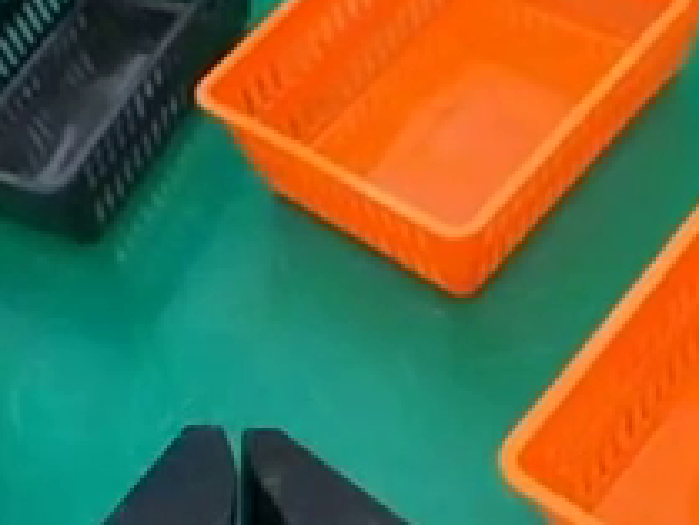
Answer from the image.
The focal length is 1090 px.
The spot at pixel (38, 352) is how far from the camera?
[A] 0.381 metres
[B] 0.767 metres
[A]

Tell me the distance from the camera to the spot at pixel (600, 48).
[A] 0.223 metres
[B] 0.116 metres
[C] 0.429 metres
[C]

is the spot at pixel (125, 235) behind the spot at pixel (362, 195) depth-wise
[A] Yes
[B] No
[A]

How far away from the viewer does the spot at pixel (102, 262) sit?
[A] 0.402 metres
[B] 0.871 metres
[C] 1.890 metres
[A]

